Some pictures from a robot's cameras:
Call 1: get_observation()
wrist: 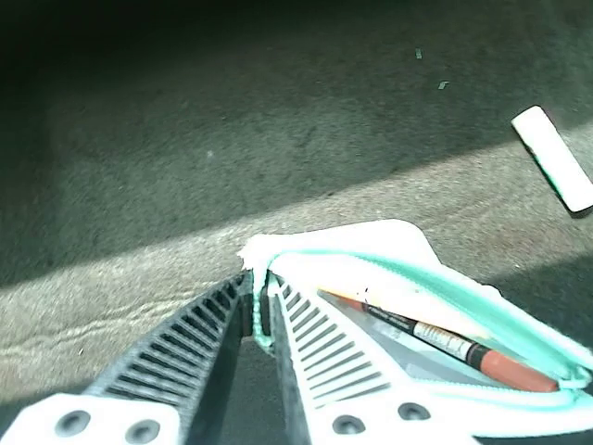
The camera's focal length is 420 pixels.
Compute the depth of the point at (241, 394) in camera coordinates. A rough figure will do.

Around 0.27 meters.

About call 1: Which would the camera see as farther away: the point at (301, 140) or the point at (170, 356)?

The point at (301, 140).

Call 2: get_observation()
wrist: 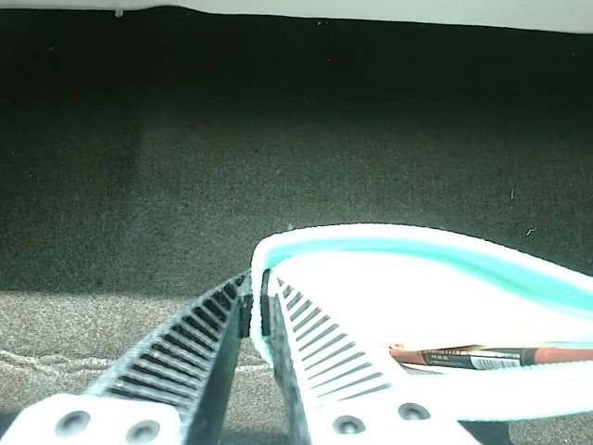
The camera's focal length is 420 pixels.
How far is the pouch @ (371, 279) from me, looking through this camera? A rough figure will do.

Around 0.16 meters.

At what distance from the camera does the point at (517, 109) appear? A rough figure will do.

Around 0.29 meters.

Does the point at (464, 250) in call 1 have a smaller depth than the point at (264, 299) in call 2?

No.

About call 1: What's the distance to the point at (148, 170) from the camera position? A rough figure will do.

Around 0.27 meters.

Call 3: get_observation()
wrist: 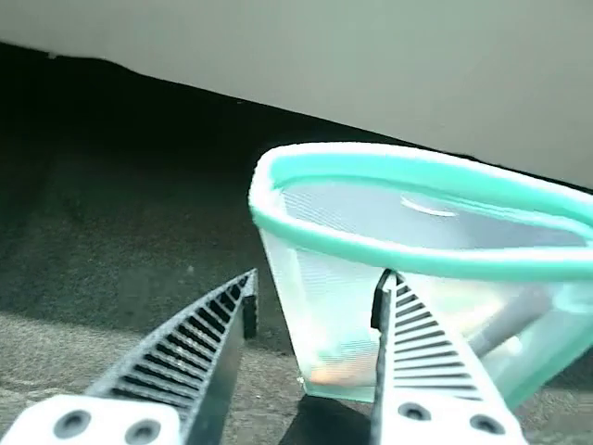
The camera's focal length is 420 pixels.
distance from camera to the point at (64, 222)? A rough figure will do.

Around 0.36 meters.

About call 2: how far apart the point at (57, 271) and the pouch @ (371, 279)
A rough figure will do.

Around 0.21 meters.

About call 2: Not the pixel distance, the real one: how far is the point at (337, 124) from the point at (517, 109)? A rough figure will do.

Around 0.12 meters.

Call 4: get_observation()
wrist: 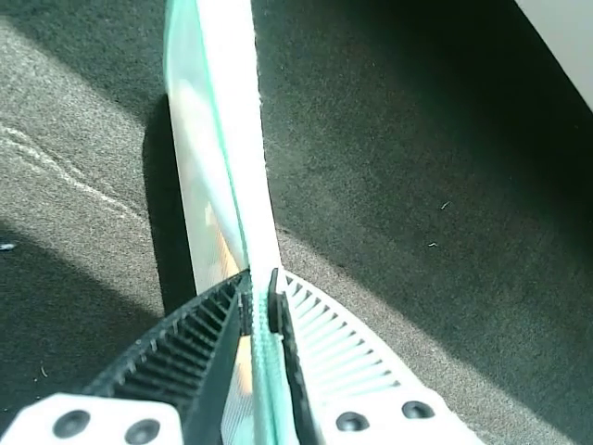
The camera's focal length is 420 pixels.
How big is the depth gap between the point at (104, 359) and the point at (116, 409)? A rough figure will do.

Around 0.19 meters.

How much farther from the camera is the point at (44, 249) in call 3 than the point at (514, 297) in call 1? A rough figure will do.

0.09 meters.

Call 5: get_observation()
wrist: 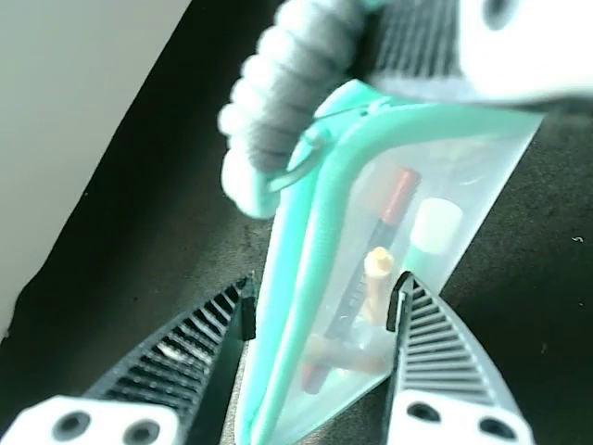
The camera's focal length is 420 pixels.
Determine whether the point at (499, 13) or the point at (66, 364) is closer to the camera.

The point at (499, 13).

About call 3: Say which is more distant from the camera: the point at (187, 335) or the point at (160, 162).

The point at (160, 162).

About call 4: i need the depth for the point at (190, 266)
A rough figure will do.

Around 0.27 meters.

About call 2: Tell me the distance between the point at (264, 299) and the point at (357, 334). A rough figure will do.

Around 0.04 meters.

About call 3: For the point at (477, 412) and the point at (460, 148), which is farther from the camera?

The point at (460, 148).

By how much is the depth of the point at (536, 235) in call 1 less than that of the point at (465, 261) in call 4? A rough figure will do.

0.11 meters.

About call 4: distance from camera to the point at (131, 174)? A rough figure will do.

Around 0.26 meters.

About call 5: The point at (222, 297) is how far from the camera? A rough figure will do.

Around 0.12 meters.

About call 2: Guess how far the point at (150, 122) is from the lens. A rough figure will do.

Around 0.29 meters.

